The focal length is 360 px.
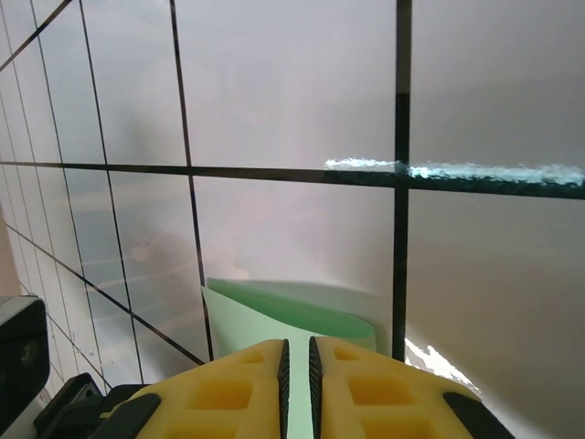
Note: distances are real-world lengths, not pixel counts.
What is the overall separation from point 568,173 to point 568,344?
3.4 cm

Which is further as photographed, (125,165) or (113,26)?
(125,165)

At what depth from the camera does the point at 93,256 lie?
28.4 cm

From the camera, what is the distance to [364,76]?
9.0 centimetres

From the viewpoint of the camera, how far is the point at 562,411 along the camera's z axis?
0.244 feet

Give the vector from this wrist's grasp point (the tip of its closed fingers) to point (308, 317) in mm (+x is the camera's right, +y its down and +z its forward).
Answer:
(3, -2, 29)

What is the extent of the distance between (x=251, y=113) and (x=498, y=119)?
0.076m

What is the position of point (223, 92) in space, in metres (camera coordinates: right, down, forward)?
(-0.025, -0.047, 0.130)

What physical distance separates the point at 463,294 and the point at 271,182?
68 millimetres

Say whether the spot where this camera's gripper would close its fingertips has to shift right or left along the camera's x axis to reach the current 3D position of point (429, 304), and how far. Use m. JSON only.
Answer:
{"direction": "right", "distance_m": 0.032}

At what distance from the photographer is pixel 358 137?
95 mm

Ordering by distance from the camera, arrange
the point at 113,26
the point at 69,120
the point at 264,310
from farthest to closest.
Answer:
1. the point at 69,120
2. the point at 113,26
3. the point at 264,310

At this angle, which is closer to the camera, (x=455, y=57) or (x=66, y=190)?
(x=455, y=57)

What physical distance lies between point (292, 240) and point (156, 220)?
0.100m

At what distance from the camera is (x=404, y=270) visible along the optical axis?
0.093 m

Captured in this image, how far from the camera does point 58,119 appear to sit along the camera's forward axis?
0.277 meters

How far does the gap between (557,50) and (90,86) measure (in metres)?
0.235

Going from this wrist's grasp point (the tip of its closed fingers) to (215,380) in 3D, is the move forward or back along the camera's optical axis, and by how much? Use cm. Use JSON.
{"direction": "back", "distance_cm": 2.3}

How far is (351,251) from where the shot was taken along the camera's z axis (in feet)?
0.342

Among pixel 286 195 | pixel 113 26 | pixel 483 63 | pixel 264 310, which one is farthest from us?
pixel 113 26

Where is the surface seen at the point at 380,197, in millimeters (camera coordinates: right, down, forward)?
(23, -7, 94)

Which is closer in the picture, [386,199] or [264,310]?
[386,199]

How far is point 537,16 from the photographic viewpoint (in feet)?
0.211

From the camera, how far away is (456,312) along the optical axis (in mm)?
86

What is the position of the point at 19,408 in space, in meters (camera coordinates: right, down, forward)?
(-0.112, 0.076, 0.147)

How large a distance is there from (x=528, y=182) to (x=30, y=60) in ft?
1.221

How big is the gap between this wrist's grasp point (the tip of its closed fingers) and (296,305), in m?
0.033
